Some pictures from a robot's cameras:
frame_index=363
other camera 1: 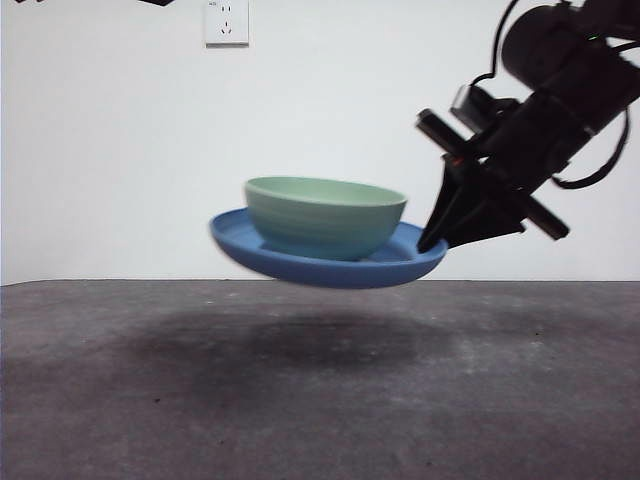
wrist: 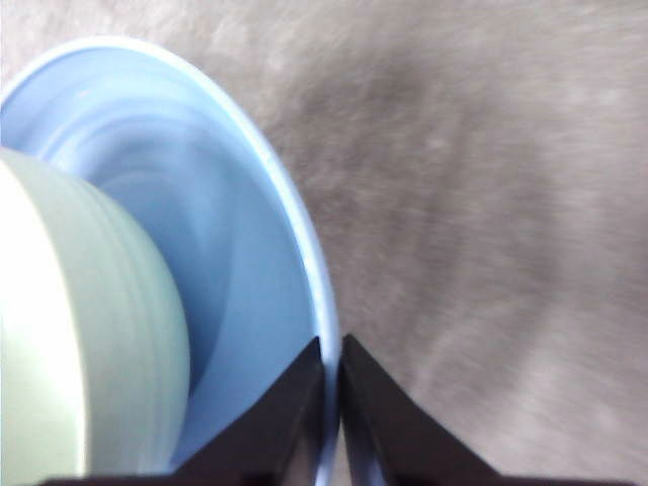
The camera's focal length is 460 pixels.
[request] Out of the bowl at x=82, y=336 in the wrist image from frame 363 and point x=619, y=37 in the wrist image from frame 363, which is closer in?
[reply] The bowl at x=82, y=336 in the wrist image from frame 363.
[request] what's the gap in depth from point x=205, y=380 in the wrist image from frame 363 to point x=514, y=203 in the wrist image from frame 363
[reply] Approx. 4.1 cm.
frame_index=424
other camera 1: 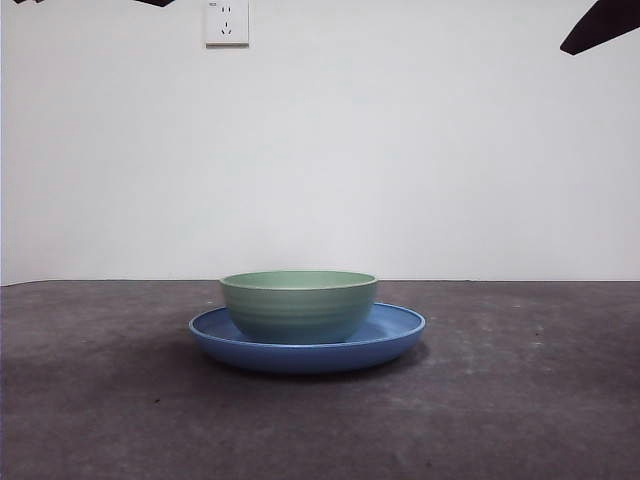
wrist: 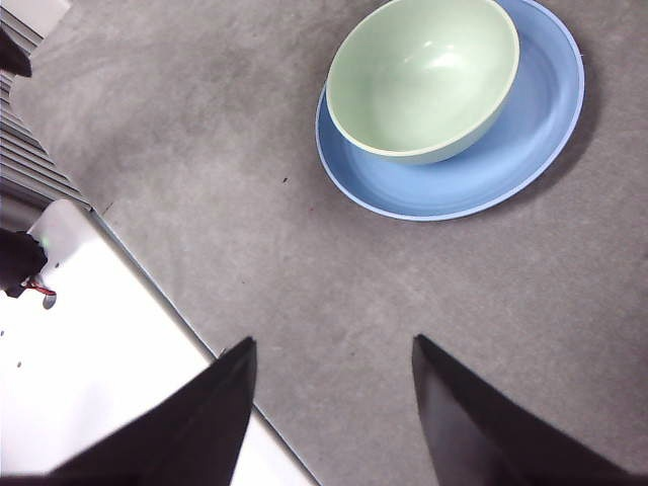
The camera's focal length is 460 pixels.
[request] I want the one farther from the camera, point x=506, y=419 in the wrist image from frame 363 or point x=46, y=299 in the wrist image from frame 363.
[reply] Point x=506, y=419 in the wrist image from frame 363.
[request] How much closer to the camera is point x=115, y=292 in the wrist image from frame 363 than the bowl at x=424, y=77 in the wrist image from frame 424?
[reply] 27.6 cm.
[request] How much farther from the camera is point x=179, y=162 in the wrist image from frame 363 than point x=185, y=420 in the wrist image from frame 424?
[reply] 6.9 cm.
